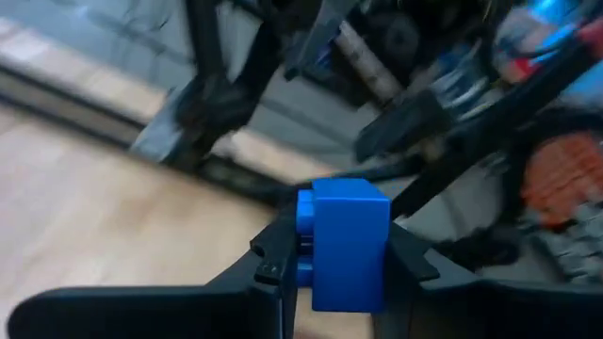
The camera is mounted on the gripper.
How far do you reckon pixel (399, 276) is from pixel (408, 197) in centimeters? 46.3
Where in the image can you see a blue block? (348, 242)
